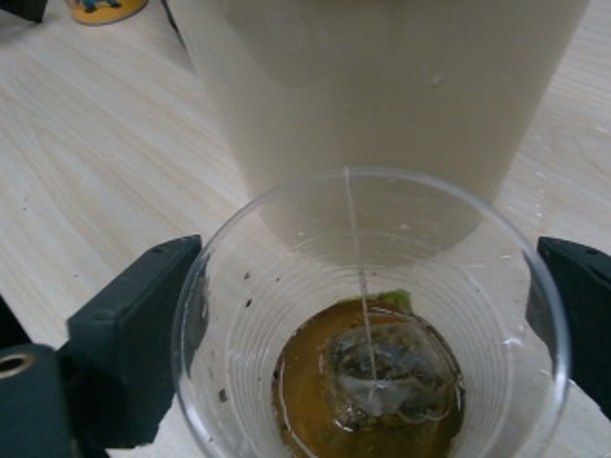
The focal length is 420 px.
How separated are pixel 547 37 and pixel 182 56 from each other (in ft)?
0.876

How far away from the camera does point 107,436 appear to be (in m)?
0.069

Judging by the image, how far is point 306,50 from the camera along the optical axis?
0.313 feet

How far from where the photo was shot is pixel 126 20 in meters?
0.360

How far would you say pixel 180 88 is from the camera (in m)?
0.290

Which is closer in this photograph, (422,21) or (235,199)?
(422,21)

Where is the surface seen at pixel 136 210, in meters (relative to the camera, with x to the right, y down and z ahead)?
(-0.090, -0.010, 0.227)

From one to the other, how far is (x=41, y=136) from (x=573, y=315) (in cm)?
30.8

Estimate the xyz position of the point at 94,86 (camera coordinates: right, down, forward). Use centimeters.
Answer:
(-15.1, -10.2, 30.4)

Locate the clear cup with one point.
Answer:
(369, 325)

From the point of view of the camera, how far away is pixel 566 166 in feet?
0.679

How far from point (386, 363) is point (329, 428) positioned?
0.024 meters

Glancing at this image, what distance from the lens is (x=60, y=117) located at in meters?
0.287

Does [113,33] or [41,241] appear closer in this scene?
[41,241]

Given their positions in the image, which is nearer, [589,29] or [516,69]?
[516,69]

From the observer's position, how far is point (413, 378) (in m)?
0.109

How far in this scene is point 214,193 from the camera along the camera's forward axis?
227mm

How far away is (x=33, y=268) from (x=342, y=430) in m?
0.181
